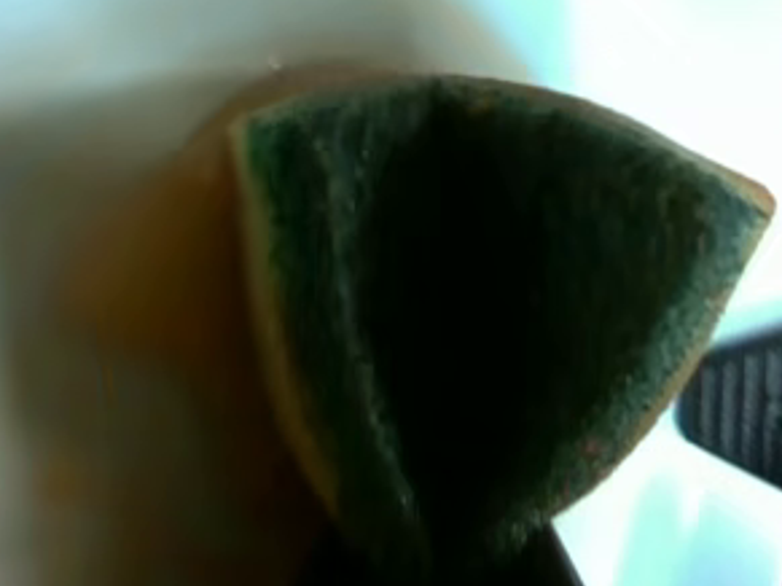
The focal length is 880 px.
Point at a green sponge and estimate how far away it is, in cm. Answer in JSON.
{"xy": [498, 243], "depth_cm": 8.0}
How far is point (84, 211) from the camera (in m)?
0.075
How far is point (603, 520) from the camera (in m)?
0.145
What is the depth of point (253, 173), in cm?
7.7
